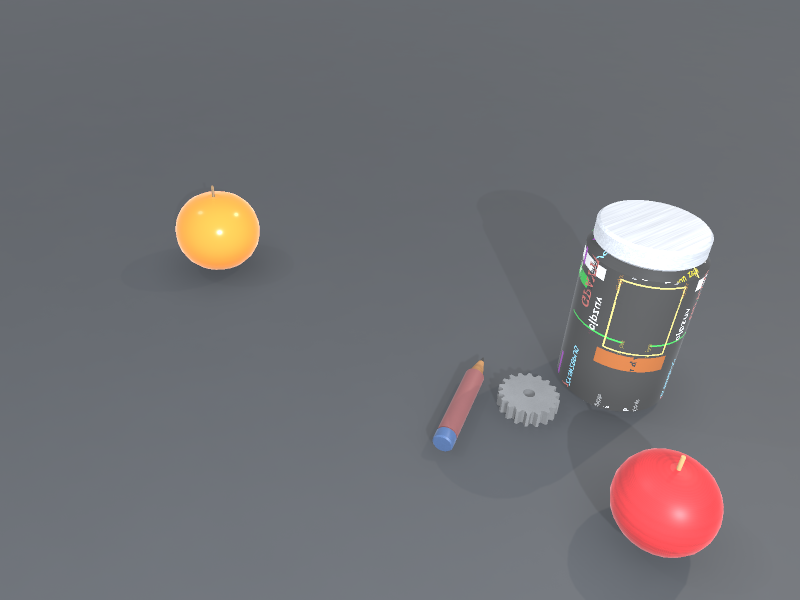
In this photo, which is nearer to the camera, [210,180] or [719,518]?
[719,518]

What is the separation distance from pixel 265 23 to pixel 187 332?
1121 millimetres

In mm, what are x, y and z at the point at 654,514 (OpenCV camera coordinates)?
(139, 117, 356)

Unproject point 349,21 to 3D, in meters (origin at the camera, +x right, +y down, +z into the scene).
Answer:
(-0.116, -0.641, 1.497)

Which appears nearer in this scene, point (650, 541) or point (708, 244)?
point (650, 541)

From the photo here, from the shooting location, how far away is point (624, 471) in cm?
38.0

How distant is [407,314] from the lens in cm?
57.3

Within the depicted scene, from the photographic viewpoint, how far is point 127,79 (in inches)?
42.72

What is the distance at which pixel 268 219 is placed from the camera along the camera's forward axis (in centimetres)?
70.6

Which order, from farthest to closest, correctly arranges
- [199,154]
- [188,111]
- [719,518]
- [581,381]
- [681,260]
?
[188,111], [199,154], [581,381], [681,260], [719,518]

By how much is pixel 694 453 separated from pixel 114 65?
1.121 m

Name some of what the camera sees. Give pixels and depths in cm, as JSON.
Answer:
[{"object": "gear", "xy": [528, 399], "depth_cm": 47.2}]

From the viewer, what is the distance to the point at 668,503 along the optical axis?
354 mm

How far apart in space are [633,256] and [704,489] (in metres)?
0.143

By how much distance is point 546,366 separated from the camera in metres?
0.522

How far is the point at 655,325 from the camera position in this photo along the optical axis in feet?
1.408

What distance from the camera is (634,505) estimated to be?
36.4 centimetres

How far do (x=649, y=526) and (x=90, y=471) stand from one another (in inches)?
13.50
